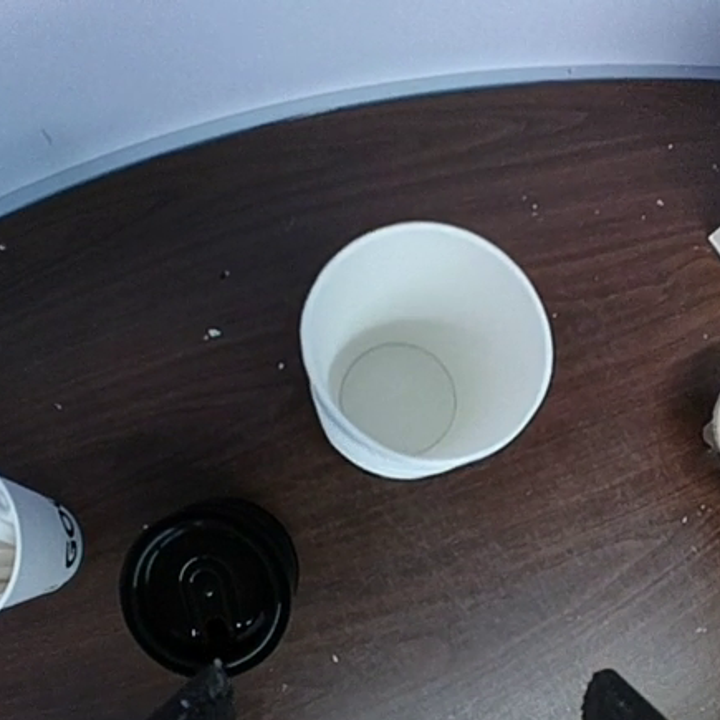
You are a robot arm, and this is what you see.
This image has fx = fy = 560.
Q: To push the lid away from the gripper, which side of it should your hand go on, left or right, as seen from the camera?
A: right
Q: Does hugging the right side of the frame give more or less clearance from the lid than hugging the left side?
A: more
